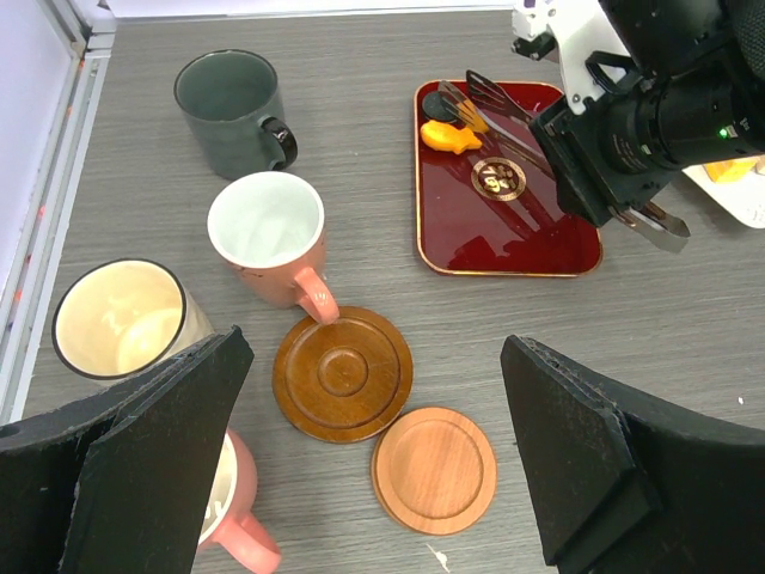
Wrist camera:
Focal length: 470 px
Query: Would the dark mug at (227, 90) be in the half of this photo touching the neighbouring image if the neighbour went on the left? Format: JSON
Result: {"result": "yes"}
Query: Would a small leftward shift of the gripper, as seen by the wrist camera, take it away from or toward the pink mug at (267, 215)? Format: JSON
Result: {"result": "toward"}
Query: Turn the image upside down: which of the pink mug at (267, 215) or the cream mug at (126, 316) would now appear higher? Format: JSON
Result: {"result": "the cream mug"}
